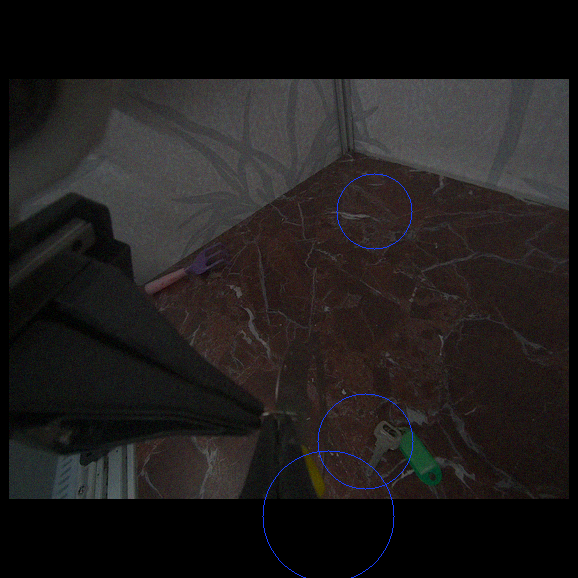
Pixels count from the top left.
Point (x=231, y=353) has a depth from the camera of 38.4 cm.
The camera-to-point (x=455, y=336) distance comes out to 30.9 cm.
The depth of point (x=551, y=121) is 37.4 cm.
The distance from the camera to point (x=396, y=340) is 32.5 cm.
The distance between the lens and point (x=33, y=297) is 6.3 cm.
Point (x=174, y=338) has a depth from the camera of 8.1 cm.
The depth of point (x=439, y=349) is 30.4 cm.
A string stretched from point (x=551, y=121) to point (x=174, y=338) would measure 57.1 cm.
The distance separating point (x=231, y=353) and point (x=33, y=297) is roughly 33.6 cm.
